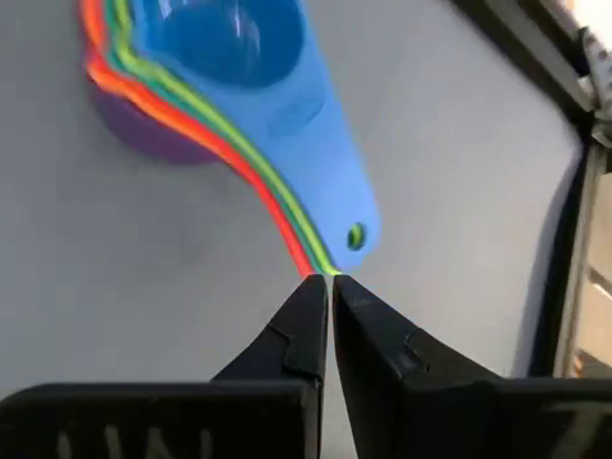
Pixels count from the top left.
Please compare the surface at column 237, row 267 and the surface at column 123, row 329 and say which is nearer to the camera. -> surface at column 123, row 329
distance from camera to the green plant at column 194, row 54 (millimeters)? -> Not visible.
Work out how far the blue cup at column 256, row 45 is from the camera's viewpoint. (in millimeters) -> 149
